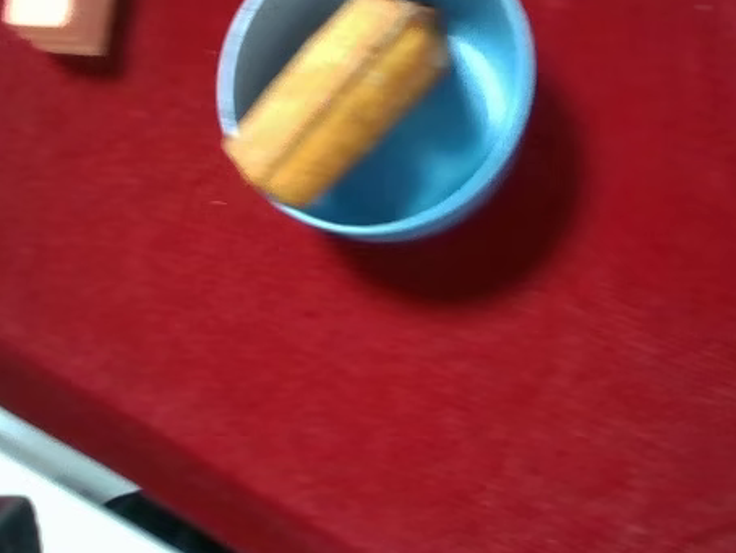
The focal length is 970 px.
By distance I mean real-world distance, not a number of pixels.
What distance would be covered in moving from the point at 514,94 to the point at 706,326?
0.116 m

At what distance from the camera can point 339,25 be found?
338mm

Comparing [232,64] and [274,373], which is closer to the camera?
[232,64]

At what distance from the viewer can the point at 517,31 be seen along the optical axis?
0.365 m

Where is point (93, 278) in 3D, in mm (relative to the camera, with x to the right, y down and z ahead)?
(-121, 1, 433)

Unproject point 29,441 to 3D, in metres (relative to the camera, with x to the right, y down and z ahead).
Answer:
(-0.150, 0.074, 0.436)

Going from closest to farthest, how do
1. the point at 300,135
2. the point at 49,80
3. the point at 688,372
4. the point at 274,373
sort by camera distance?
the point at 300,135 → the point at 688,372 → the point at 274,373 → the point at 49,80

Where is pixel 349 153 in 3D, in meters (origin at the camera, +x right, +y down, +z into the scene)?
(-0.007, -0.043, 0.344)

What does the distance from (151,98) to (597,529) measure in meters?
0.263

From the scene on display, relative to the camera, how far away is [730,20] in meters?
0.389

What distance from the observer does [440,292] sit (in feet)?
1.316

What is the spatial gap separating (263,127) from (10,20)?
148 mm

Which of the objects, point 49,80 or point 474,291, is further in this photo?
point 49,80

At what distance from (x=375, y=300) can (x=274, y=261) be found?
0.047m

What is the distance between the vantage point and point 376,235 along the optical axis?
360 millimetres

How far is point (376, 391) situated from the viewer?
1.318 ft

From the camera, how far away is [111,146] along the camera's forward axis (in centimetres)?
43.9

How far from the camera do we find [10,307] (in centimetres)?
44.0

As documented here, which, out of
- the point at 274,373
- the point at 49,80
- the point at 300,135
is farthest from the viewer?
the point at 49,80

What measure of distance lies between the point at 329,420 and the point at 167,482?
0.076 metres

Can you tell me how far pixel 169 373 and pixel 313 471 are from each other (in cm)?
7.6

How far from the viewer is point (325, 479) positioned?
1.318 feet

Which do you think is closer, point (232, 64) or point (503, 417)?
point (232, 64)
